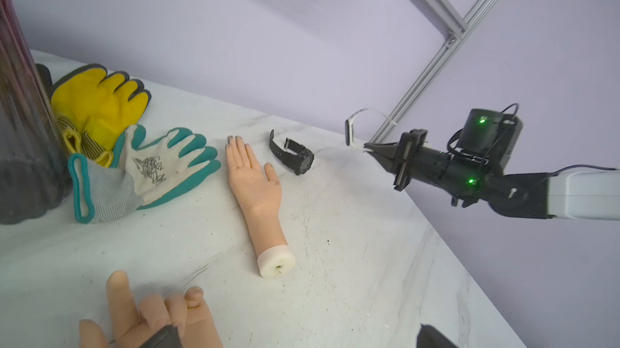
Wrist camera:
Along the gripper's forward direction, how far do the fingertips have left to the yellow glove at pixel x=98, y=102, in inches? Don't use digits. -> Twelve inches
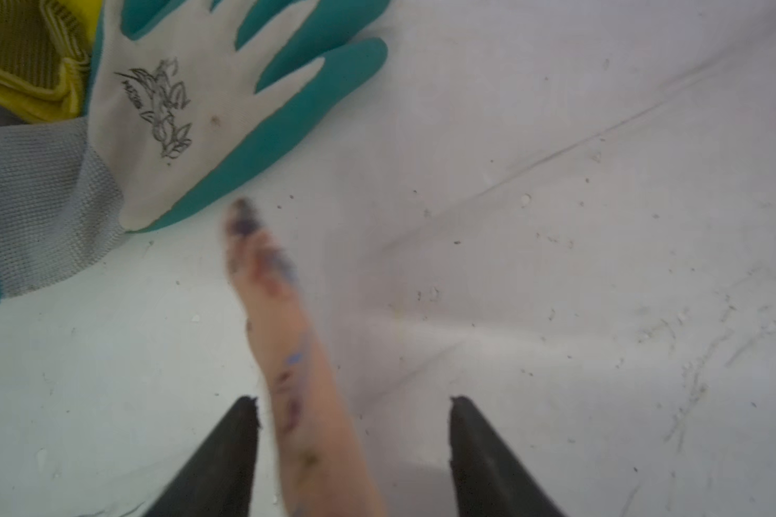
Along the gripper's forward direction, how far do the fingertips have left to the teal glove at pixel x=226, y=60, in inches? Don't use digits. -> Four inches
